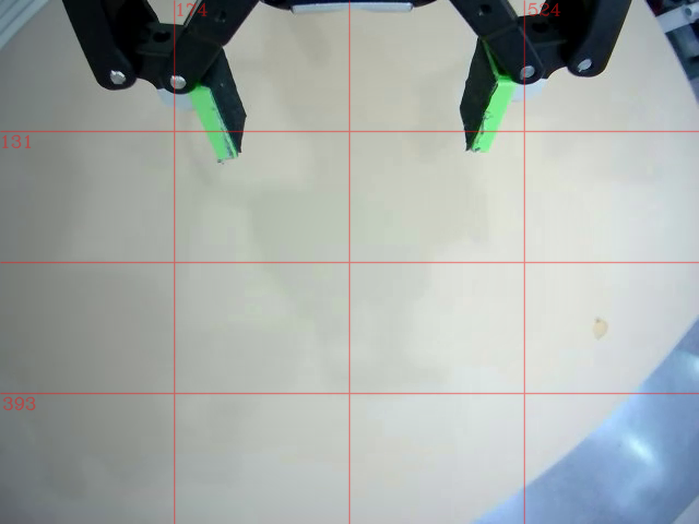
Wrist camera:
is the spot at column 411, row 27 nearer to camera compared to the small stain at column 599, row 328 Yes
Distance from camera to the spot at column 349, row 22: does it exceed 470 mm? No
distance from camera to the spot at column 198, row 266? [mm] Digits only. 251
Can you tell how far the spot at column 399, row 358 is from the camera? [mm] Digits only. 273
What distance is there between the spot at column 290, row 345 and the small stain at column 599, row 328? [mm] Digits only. 255
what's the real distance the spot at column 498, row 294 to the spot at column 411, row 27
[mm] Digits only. 202
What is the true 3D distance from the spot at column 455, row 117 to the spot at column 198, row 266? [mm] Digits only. 202
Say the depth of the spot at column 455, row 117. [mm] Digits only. 256
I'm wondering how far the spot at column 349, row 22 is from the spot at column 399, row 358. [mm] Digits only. 238
